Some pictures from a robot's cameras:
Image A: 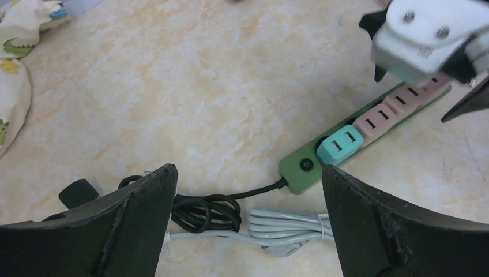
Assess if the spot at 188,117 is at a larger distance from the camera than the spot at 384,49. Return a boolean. True
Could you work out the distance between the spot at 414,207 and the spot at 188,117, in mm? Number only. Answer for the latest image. 336
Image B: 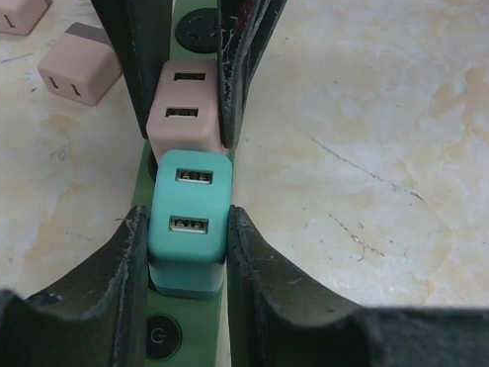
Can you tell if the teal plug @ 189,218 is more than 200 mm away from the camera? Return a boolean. False
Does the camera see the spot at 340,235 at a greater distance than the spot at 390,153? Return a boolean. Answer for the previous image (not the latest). False
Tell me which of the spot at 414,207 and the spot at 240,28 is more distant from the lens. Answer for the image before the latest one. spot at 240,28
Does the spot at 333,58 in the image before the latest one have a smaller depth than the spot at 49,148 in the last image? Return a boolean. False
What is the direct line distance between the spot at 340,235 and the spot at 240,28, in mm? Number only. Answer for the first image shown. 397
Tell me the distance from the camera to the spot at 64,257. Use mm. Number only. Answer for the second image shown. 214
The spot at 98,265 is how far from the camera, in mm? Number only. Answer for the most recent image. 91
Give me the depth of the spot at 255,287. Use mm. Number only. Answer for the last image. 83
